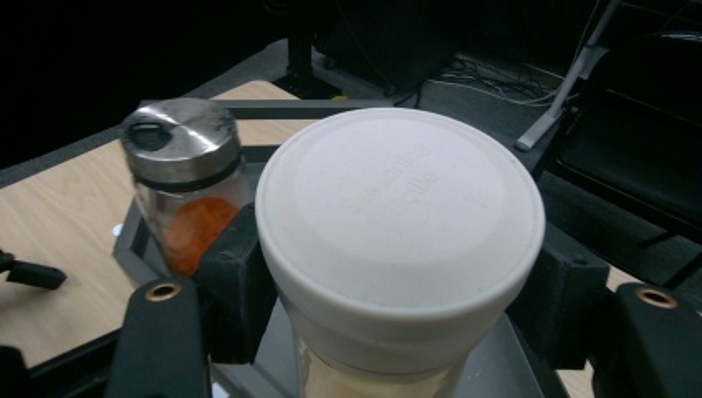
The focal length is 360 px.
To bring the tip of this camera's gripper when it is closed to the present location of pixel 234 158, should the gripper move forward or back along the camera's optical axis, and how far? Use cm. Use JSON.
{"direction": "forward", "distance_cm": 6.4}

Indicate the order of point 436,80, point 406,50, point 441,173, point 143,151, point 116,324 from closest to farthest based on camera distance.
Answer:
1. point 441,173
2. point 143,151
3. point 116,324
4. point 406,50
5. point 436,80

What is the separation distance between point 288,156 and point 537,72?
2613 millimetres

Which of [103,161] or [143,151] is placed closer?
[143,151]

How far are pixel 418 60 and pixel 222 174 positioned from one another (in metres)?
1.767

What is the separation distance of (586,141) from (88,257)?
115.9 centimetres

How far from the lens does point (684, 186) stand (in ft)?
2.957

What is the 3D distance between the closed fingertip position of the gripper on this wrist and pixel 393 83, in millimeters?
1751

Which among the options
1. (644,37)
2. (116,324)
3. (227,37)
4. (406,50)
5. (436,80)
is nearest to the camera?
(116,324)

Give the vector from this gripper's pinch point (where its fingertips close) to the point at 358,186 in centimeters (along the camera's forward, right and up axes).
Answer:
(-4.9, -0.7, 1.1)

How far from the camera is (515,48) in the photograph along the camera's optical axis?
2.186m

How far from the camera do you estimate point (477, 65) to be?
7.450ft

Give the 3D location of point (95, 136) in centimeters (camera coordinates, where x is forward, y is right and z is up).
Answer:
(96.1, -68.5, 17.0)

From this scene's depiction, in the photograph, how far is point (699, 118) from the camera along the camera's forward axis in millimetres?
824

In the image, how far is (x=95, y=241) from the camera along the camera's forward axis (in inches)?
14.31

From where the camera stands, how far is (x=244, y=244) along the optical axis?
7.2cm

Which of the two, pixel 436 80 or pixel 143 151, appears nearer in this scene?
pixel 143 151

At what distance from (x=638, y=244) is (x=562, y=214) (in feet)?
0.901

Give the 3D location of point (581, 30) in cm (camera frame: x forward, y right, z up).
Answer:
(197.0, 128.5, 93.6)

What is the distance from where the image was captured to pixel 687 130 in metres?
1.112

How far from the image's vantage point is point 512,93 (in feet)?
6.758

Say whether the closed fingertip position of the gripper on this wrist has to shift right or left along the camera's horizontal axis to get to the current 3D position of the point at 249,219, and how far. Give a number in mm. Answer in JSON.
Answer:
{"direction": "left", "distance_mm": 32}

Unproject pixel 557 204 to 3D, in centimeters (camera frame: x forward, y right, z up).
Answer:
(144.3, 83.8, -1.9)

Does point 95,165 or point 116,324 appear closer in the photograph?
point 116,324

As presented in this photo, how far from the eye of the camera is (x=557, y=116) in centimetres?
182.8

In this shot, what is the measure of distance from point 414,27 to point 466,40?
842 mm

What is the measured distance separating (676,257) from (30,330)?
1.772 meters
